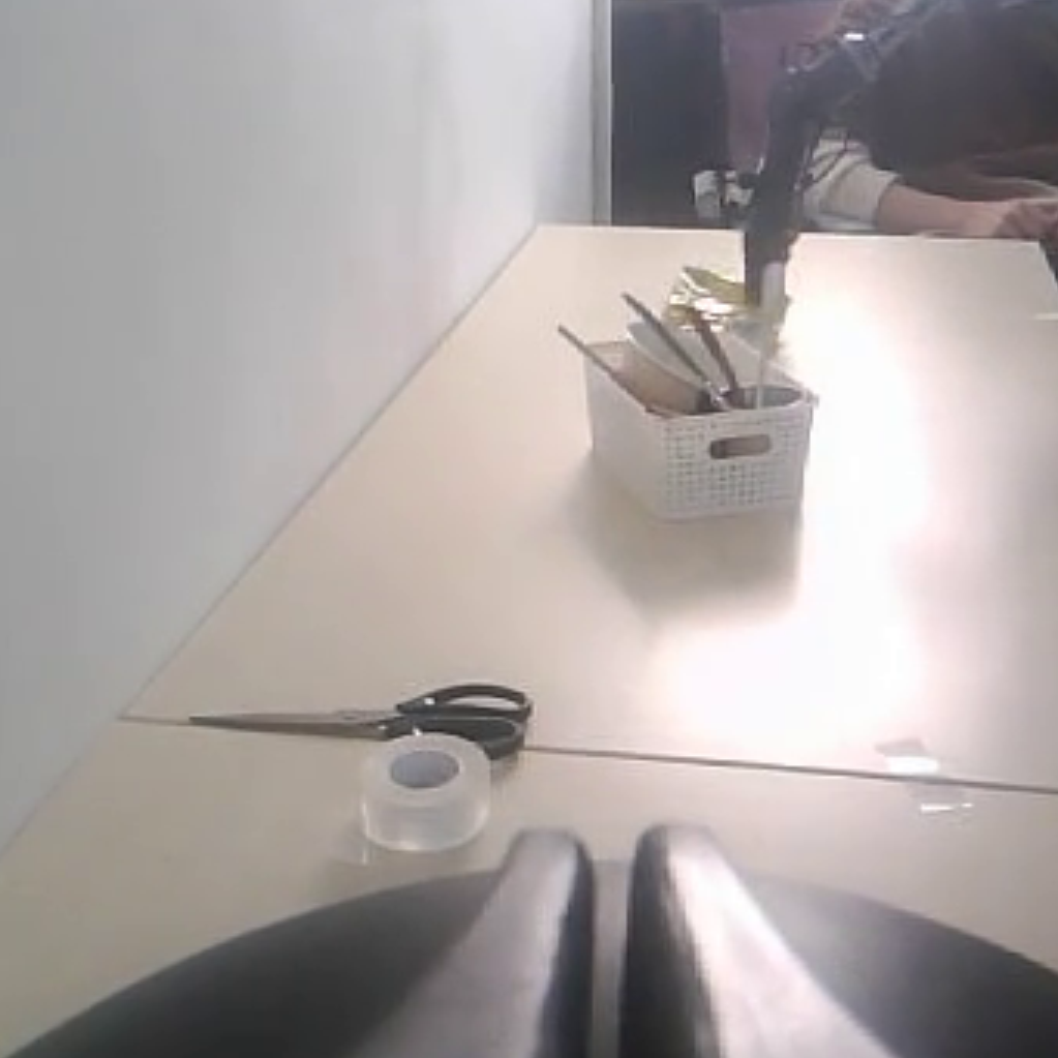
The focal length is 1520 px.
(1) width check, the tape roll vs 8 cm: is it wider
Answer yes or no.
Solution: No
(2) Quick one: depth of the tape roll? Use centimetres. Digits only.
Solution: 77.4
(3) How far back from the lens is the white basket? Use centimetres. Digits only.
Solution: 104.5
